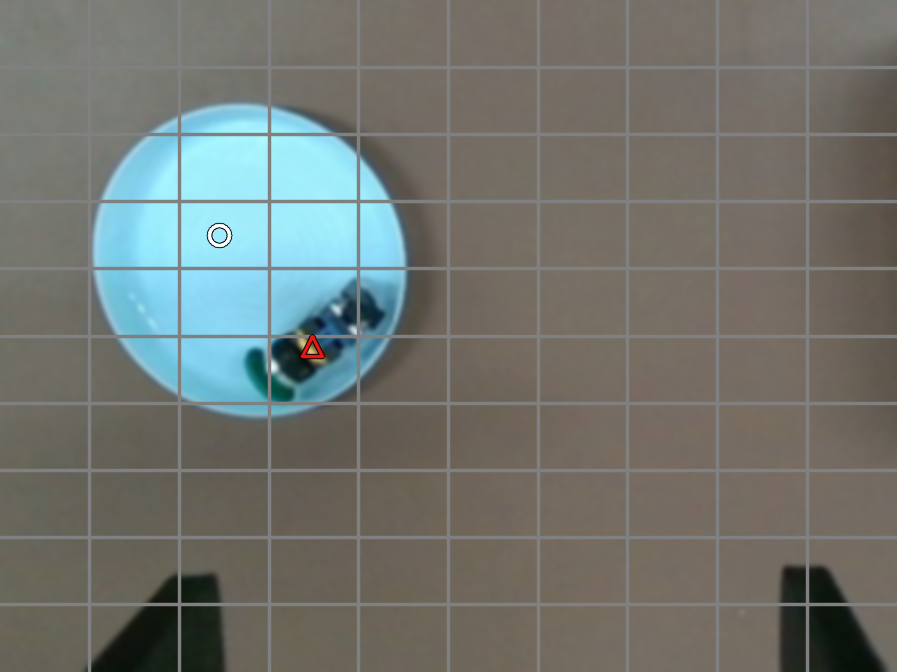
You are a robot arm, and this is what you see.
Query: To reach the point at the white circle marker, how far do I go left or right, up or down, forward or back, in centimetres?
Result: left by 19.8 cm, up by 2.5 cm, forward by 40.2 cm
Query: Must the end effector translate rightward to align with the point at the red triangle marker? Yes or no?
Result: no
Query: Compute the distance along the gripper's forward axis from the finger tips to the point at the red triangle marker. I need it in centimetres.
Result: 36.5 cm
